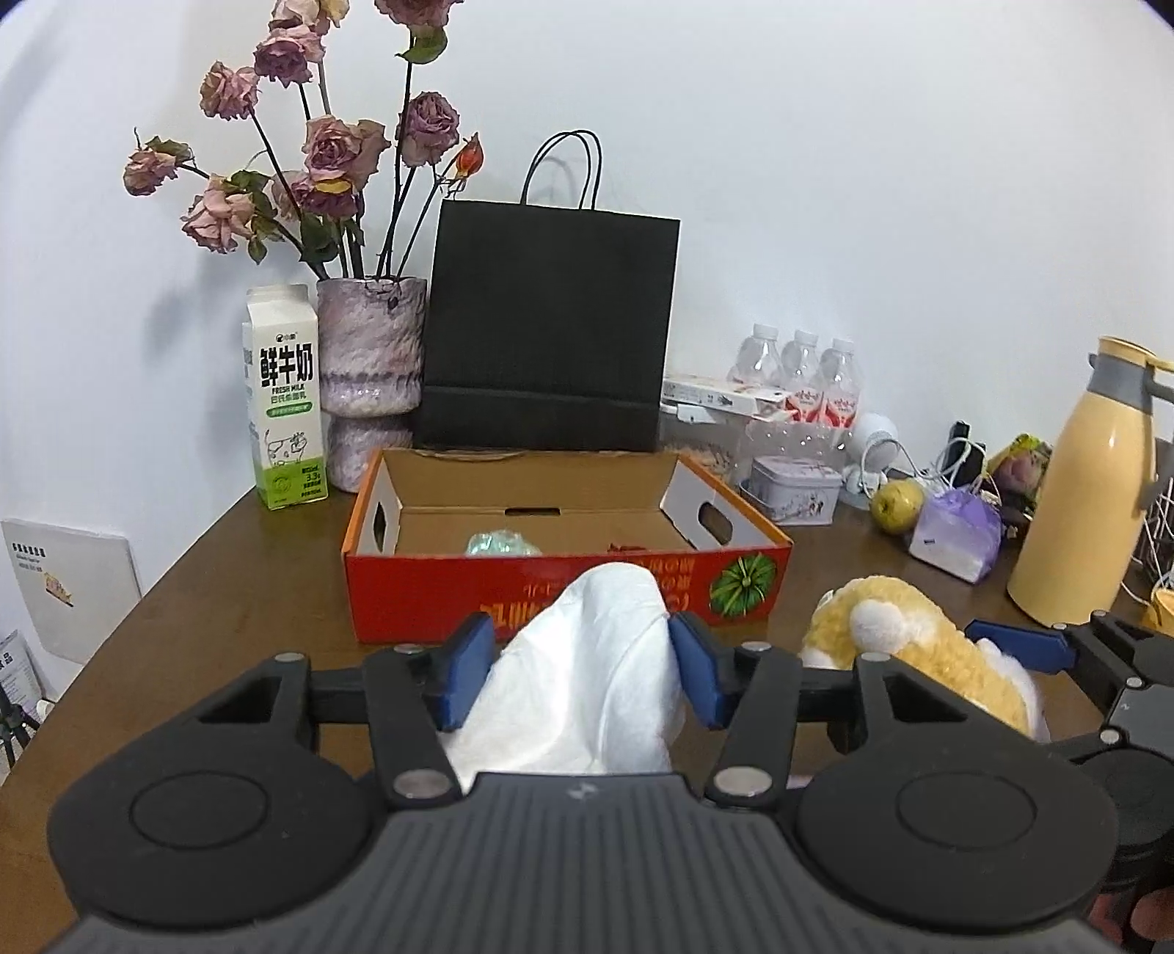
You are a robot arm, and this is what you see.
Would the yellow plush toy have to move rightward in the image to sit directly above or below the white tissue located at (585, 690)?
no

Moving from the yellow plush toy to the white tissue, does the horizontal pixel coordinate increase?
no

